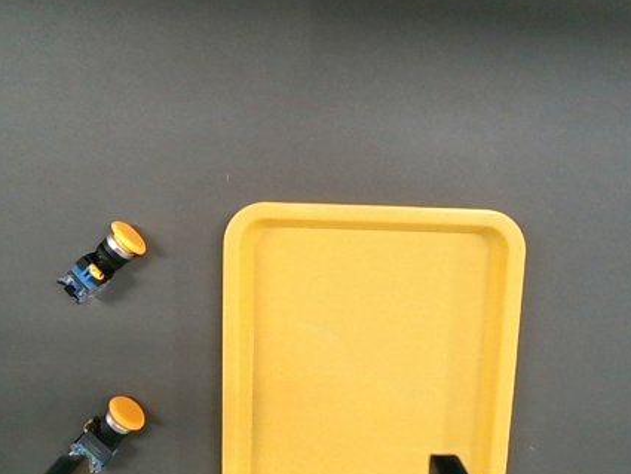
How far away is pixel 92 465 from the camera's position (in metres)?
0.536

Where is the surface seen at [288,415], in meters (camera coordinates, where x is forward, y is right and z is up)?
(0.552, -0.026, -0.174)

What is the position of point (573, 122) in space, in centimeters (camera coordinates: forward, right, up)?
(53.3, 23.1, 10.2)

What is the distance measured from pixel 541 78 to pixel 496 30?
0.190 ft

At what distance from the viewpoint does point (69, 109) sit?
529 mm

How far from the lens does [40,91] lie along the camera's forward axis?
0.527 metres

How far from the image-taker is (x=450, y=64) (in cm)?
52.8

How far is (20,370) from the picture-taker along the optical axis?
551 millimetres

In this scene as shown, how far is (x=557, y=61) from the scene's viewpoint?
528 millimetres

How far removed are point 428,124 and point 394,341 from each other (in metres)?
0.203

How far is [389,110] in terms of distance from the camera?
53.1 centimetres

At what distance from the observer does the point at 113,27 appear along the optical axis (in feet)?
1.716

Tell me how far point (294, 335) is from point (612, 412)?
1.037 feet

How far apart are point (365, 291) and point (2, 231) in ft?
1.161

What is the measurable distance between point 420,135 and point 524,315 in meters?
0.195

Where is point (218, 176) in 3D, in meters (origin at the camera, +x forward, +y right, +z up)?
(0.535, -0.090, 0.056)

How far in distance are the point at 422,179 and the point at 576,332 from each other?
0.207m

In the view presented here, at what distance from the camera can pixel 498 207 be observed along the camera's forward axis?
1.767ft
